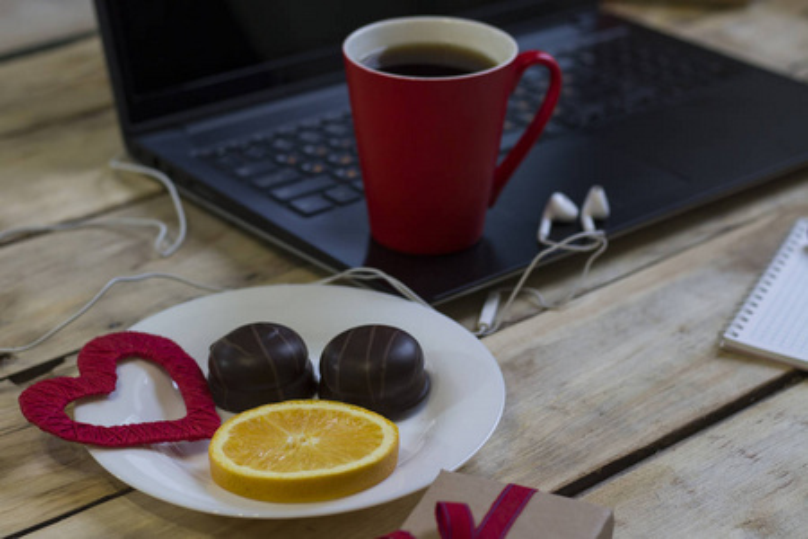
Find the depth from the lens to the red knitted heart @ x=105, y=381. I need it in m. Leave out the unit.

0.628

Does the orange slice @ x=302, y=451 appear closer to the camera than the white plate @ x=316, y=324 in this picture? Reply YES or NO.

YES

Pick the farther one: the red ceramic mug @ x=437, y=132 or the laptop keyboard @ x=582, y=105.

laptop keyboard

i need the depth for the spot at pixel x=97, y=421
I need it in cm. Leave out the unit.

61.2

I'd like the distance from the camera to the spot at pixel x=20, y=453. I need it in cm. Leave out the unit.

63.0

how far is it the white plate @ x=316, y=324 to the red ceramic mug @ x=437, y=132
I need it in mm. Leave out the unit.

105

